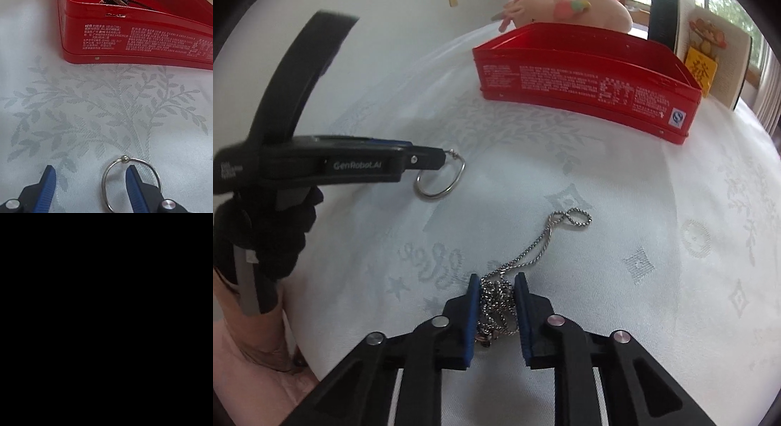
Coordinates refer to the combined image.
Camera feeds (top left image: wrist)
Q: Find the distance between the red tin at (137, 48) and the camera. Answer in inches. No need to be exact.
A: 7 in
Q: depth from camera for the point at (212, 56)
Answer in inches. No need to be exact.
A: 8 in
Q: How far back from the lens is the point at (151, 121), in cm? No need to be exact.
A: 16 cm
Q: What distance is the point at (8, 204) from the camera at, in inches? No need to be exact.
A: 3 in
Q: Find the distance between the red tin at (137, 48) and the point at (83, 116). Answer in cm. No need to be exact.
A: 9 cm
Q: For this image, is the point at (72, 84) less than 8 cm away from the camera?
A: Nope
